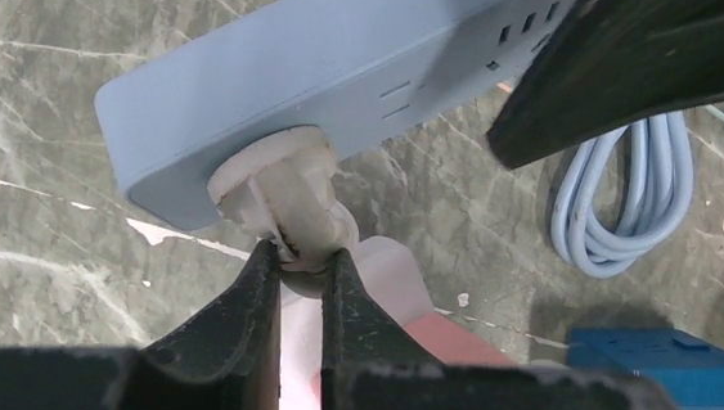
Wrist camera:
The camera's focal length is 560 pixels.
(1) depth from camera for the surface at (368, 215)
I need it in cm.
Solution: 28.4cm from the camera.
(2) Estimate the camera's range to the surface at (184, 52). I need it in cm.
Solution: About 11.6cm from the camera.
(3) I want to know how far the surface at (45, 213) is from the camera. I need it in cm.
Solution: Around 27.4cm.
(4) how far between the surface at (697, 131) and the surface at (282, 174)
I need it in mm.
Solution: Looks like 260mm.
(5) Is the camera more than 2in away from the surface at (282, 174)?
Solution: Yep.
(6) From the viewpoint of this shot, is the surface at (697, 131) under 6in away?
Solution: Nope.
